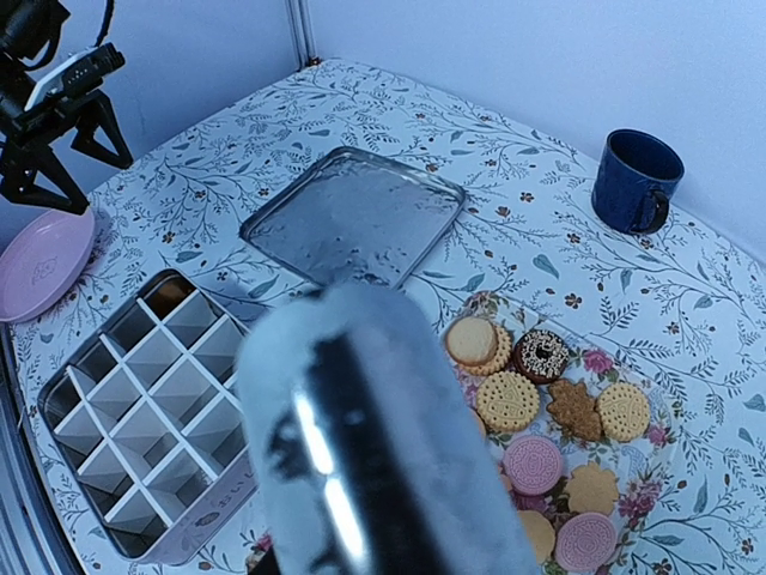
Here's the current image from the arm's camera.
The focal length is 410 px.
### Would taping a card over the right half of the image leave the mug mostly uncovered?
no

### In which direction, left or right, would the mug travel across the frame if it were brought toward the middle?
left

### Is the claim 'the flowery tray at (639, 461) is not on the left side of the photo' correct?
yes

